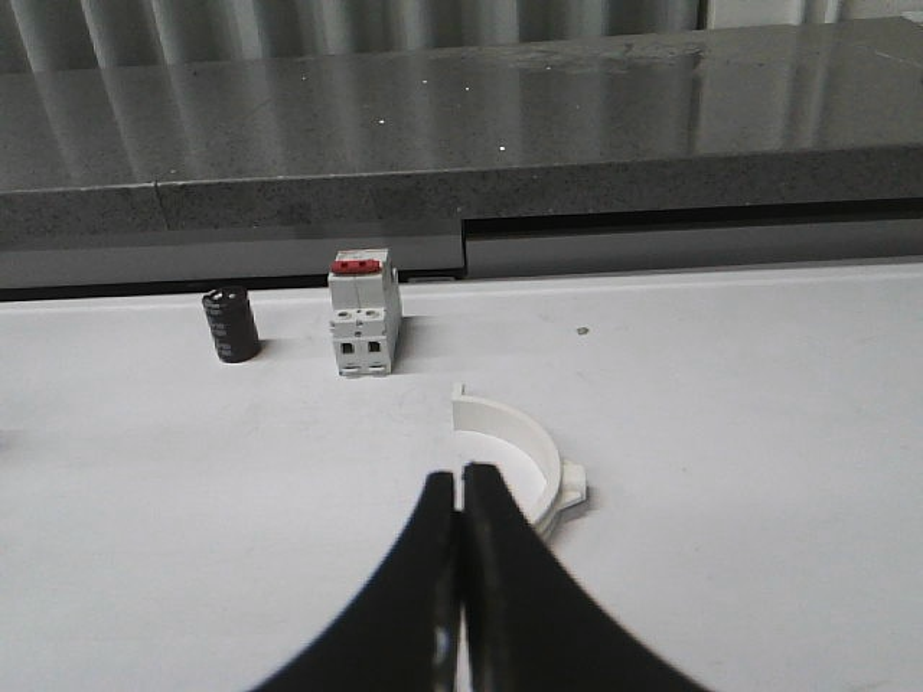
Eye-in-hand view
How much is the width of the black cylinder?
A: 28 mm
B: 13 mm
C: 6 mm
A
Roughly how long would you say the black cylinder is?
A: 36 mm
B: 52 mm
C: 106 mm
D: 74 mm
B
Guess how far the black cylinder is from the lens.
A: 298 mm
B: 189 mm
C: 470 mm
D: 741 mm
C
